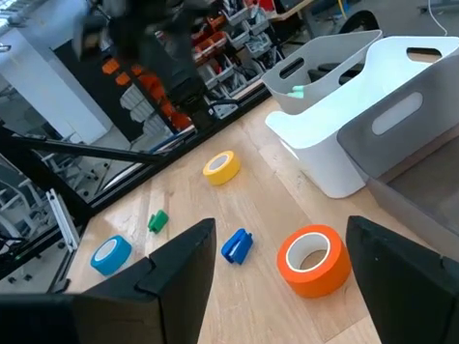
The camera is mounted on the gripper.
Q1. If one person said the orange tape at 314,281 is left of the yellow tape at 222,167 and another said the yellow tape at 222,167 is left of the orange tape at 314,281, which claim would be right, the first claim or the second claim?
A1. the second claim

Q2. Which side of the yellow tape at 222,167, left or right in the camera view, faces away from the orange tape at 314,281?
A2. left

Q3. If someone said the orange tape at 314,281 is nearer the camera than the yellow tape at 222,167, would they be wrong or right?
A3. right

Q4. Should the photographer's focus distance for the orange tape at 314,281 be set nearer or farther compared with that for the yellow tape at 222,167?
A4. nearer

